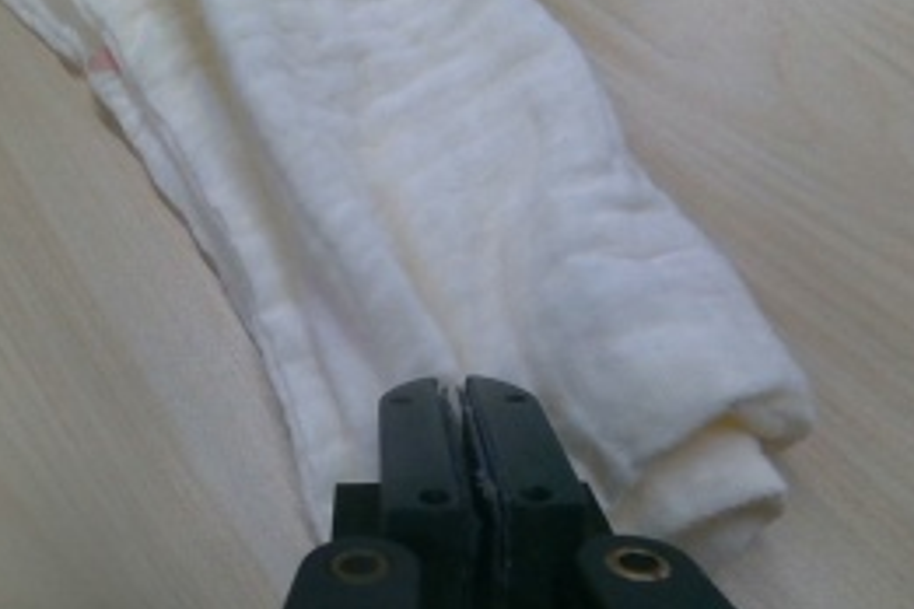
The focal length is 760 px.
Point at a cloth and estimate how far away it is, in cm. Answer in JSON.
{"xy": [365, 120], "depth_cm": 13.6}
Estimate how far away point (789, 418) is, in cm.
9.8
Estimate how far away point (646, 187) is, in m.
0.114
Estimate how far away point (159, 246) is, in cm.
14.4
